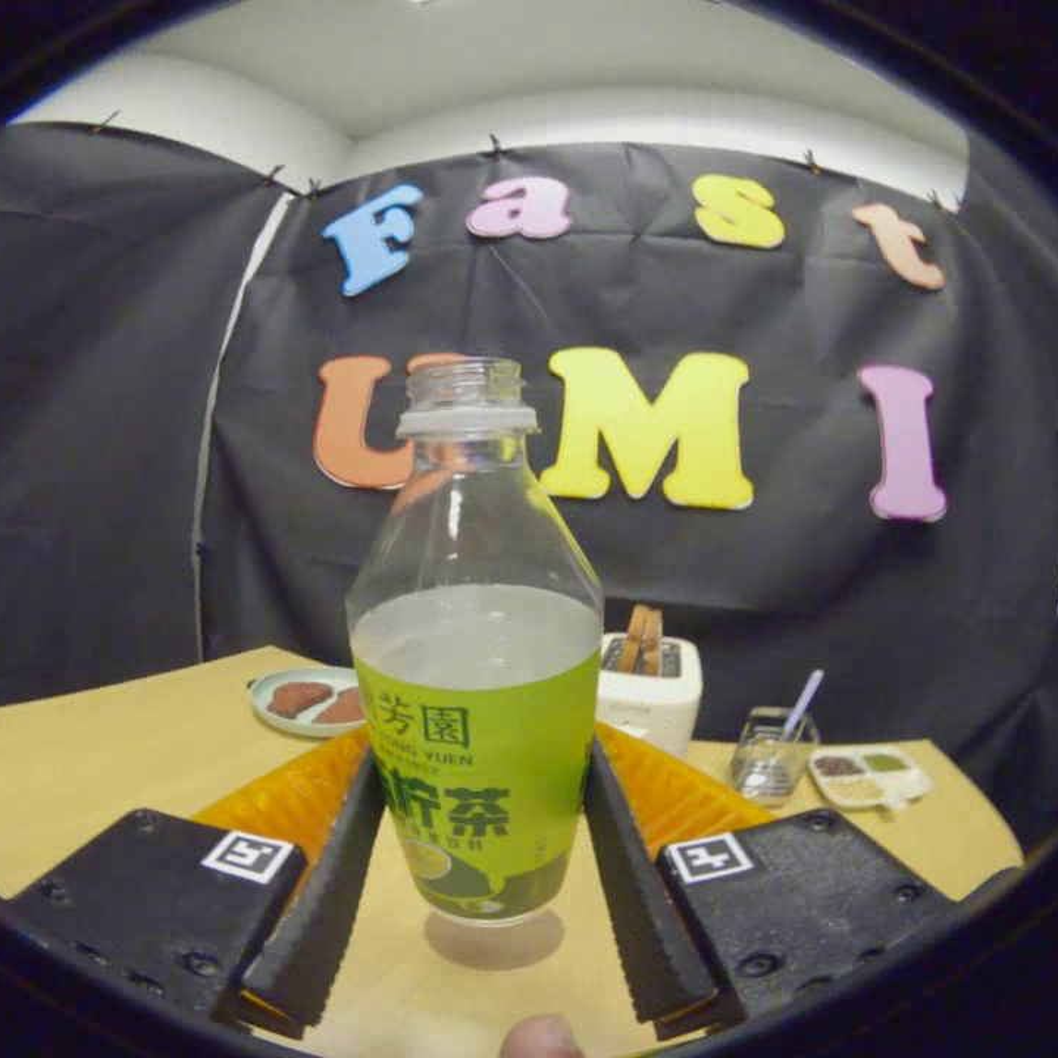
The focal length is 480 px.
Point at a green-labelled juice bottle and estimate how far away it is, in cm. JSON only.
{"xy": [472, 600], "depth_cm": 9.6}
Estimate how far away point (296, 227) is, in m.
0.94
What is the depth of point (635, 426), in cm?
68.1
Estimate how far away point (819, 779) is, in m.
0.37
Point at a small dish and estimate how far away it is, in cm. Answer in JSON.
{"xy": [335, 678], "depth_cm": 64.5}
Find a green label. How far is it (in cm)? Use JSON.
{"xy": [479, 751], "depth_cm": 9.4}
